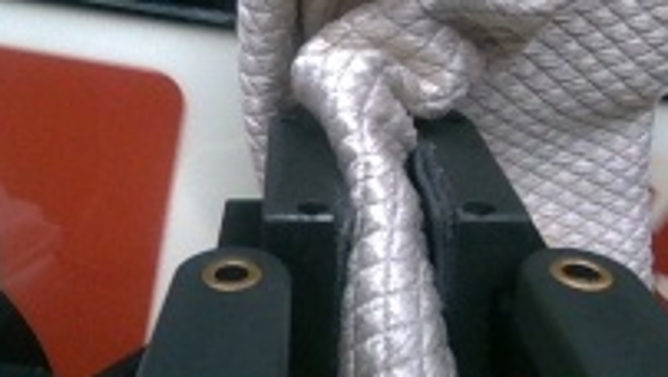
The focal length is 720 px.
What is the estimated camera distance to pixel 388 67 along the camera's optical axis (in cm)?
9.5

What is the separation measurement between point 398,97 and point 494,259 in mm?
27

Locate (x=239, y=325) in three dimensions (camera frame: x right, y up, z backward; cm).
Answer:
(-0.9, -1.2, -6.6)

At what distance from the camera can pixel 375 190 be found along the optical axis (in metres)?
0.088

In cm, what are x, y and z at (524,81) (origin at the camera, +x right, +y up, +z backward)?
(2.7, 1.6, -10.3)

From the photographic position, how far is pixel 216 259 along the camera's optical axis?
7.6cm

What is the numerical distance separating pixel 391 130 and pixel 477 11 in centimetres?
1.9

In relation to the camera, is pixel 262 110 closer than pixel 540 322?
No

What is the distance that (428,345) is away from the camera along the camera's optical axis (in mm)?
79

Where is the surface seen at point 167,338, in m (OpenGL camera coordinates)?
(-0.015, -0.013, -0.064)

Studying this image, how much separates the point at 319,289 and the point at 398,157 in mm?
22

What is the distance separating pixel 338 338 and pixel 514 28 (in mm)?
45

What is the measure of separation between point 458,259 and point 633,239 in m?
0.057

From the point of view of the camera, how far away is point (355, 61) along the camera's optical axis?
9.3 centimetres

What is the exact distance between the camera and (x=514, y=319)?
7.7 centimetres

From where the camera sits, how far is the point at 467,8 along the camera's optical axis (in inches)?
3.55

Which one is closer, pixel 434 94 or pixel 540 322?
pixel 540 322

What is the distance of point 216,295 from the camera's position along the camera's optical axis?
7.0 centimetres

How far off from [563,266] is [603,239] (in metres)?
0.052

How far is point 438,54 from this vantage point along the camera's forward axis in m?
0.094
